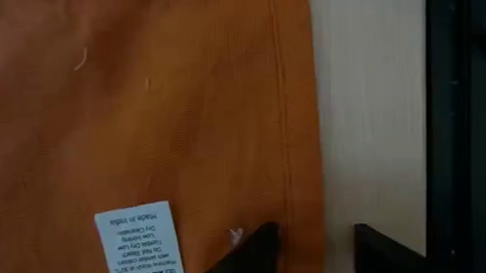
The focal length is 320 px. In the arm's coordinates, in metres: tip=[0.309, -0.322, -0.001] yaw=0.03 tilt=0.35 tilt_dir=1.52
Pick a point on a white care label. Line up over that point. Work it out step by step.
White care label: at (141, 251)
Going straight down, the gripper lands at: (313, 237)
Error right in the picture ≈ -0.056 m
Error up in the picture ≈ -0.003 m
Picture right, in the arm's axes = (cos(yaw), sin(yaw)) = (cos(0.03), sin(0.03)) = (1.000, 0.030)
Picture up, in the arm's axes = (-sin(yaw), cos(yaw)) = (-0.030, 1.000)
Move = error right × picture right + error up × picture up = -0.056 × (1.000, 0.030) + (-0.003) × (-0.030, 1.000) = (-0.056, -0.005) m
New position = tip + move = (0.309, -0.322) + (-0.056, -0.005) = (0.253, -0.327) m
Length of the move = √((-0.056)² + (-0.005)²) = 0.056 m
Lined up to begin with (within 0.02 m)? 0.056 ≥ 0.02, so no
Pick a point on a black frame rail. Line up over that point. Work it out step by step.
Black frame rail: at (450, 128)
Going straight down, the gripper lands at: (313, 237)
Error right in the picture ≈ 0.044 m
Error up in the picture ≈ 0.036 m
Picture right, in the arm's axes = (cos(yaw), sin(yaw)) = (cos(0.03), sin(0.03)) = (1.000, 0.030)
Picture up, in the arm's axes = (-sin(yaw), cos(yaw)) = (-0.030, 1.000)
Move = error right × picture right + error up × picture up = 0.044 × (1.000, 0.030) + 0.036 × (-0.030, 1.000) = (0.043, 0.037) m
New position = tip + move = (0.309, -0.322) + (0.043, 0.037) = (0.352, -0.285) m
Length of the move = √(0.043² + 0.037²) = 0.057 m
Lined up to begin with (within 0.02 m)? 0.057 ≥ 0.02, so no
